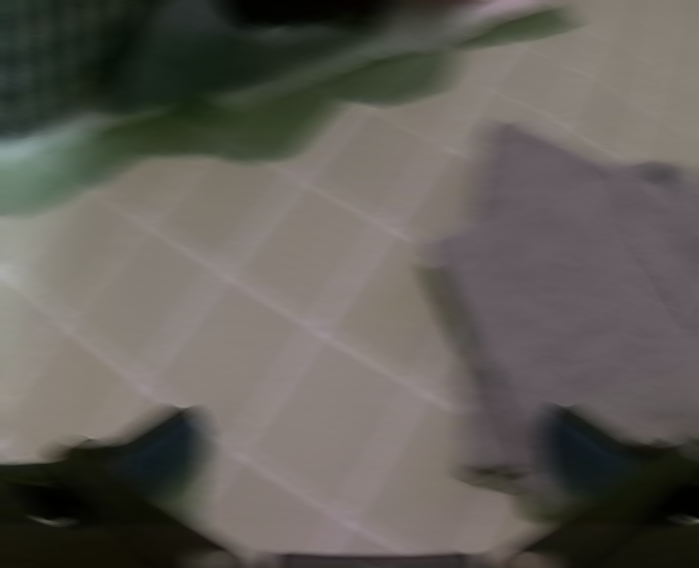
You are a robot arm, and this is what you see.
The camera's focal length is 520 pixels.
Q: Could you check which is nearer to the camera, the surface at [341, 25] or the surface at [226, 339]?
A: the surface at [226, 339]
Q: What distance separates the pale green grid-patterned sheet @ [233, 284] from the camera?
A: about 6.9 inches
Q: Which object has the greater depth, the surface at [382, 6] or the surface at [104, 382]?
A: the surface at [382, 6]
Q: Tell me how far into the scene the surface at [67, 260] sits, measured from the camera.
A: about 7.0 inches
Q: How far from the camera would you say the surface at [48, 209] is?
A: about 7.4 inches
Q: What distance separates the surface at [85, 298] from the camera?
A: about 6.7 inches
